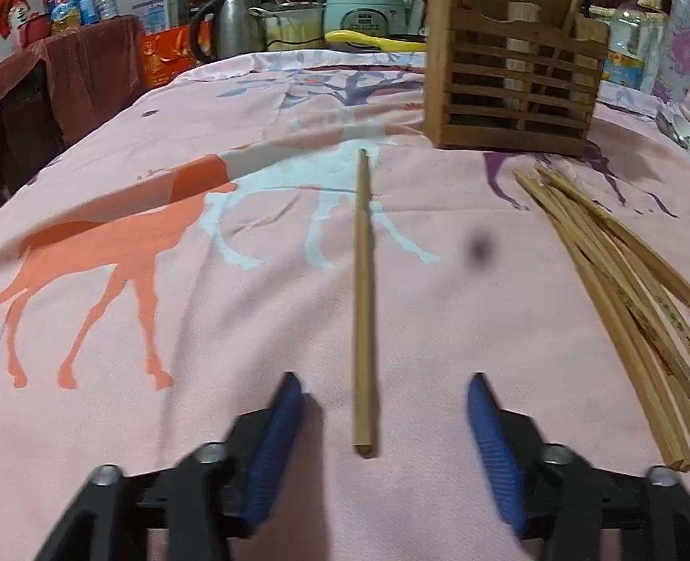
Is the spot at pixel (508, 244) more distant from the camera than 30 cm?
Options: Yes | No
No
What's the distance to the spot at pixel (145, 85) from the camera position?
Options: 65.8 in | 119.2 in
65.8 in
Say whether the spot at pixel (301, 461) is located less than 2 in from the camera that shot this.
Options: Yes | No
No
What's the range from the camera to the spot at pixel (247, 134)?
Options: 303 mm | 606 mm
303 mm
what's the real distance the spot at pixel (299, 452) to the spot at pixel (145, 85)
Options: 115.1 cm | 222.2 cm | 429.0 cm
222.2 cm
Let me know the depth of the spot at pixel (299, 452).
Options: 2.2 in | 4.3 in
4.3 in
